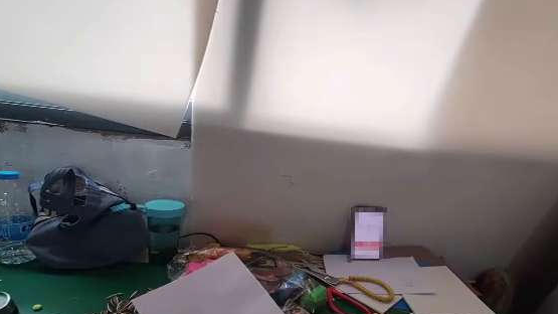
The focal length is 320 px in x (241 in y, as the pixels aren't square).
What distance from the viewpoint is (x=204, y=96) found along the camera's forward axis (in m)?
0.620

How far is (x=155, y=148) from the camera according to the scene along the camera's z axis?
65.4 centimetres

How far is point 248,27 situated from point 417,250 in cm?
73.1

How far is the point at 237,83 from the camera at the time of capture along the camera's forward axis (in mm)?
623

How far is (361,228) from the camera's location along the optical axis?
735 millimetres

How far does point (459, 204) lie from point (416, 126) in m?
0.294

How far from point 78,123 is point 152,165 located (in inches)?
6.09

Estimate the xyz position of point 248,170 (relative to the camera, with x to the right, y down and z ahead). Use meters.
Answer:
(-0.063, 0.042, 0.682)

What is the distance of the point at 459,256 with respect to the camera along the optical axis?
0.804 metres

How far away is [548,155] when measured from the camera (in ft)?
2.441

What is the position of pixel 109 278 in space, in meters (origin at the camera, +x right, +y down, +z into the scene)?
(-0.330, 0.313, 0.585)

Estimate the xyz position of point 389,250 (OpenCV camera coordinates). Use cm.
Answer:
(28.1, 31.5, 76.1)

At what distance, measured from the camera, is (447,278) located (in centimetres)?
63.8

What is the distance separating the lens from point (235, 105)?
63.3 centimetres

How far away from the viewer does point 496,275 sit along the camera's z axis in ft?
2.817

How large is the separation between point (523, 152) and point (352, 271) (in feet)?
1.754
